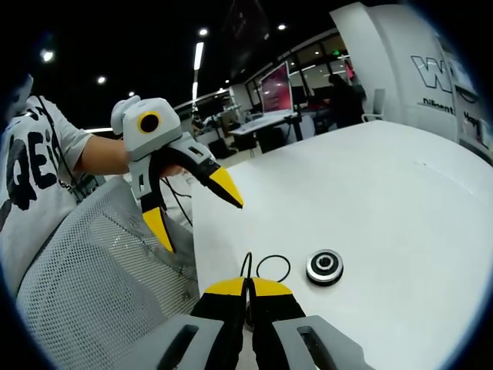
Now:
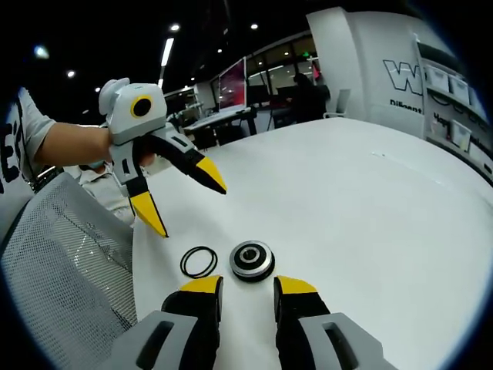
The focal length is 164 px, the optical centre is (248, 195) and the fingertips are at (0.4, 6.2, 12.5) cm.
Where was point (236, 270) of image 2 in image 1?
[311, 274]
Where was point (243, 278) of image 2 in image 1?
[316, 283]
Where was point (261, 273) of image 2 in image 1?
[333, 278]
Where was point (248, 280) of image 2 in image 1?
[321, 284]
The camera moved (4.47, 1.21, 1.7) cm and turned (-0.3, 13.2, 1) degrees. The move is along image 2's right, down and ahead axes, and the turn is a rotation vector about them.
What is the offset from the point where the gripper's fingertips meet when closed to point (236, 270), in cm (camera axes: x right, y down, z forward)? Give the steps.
Same point in image 1: (311, 274)
Lens distortion: too large to triangulate
Estimated depth ≈ 13.9 cm
Right of the camera ≈ -1.0 cm
Down from the camera ≈ 6.8 cm
From the fingertips = (right, down, depth) − fingertips = (-1.0, 6.8, 13.9) − (0.4, 6.2, 12.5) = (-1.4, 0.6, 1.4) cm
Between the fingers? maybe
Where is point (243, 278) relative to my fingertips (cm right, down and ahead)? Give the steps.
Same point in image 1: (316, 283)
Lens distortion: too large to triangulate
Estimated depth ≈ 14.1 cm
Right of the camera ≈ -0.5 cm
Down from the camera ≈ 7.9 cm
From the fingertips = (right, down, depth) − fingertips = (-0.5, 7.9, 14.1) − (0.4, 6.2, 12.5) = (-0.9, 1.7, 1.6) cm
Between the fingers? no
